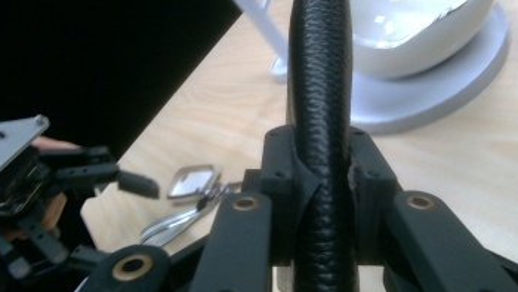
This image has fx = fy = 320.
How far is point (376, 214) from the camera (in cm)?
7.7
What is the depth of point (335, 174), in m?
0.084
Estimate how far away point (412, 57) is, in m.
0.223
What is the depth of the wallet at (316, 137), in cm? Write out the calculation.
True span ~ 1.5 cm
Endpoints: (295, 138), (348, 136)
Span in pixels = sqrt((348 - 295)**2 + (138 - 136)**2) = 53 px
Depth = focal length * true span / span in pixels = 320 * 1.5 / 53 = 9.1 cm
